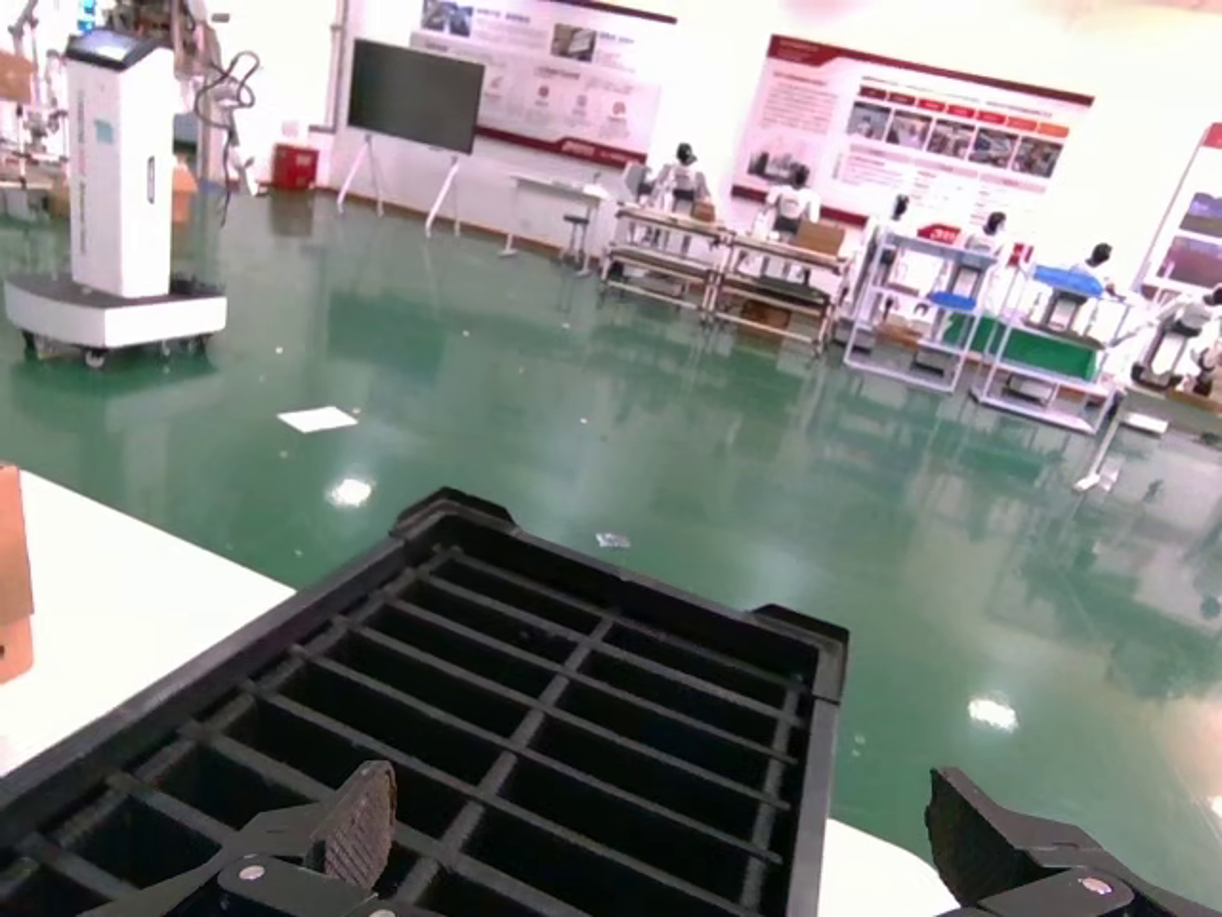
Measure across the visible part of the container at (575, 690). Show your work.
Actual span ≈ 39.1 cm
Opposite edges: (121, 703), (839, 703)
Apparent span = 839 - 121 = 718 px
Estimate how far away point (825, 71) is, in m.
5.94
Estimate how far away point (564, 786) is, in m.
0.40
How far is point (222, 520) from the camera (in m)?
2.10
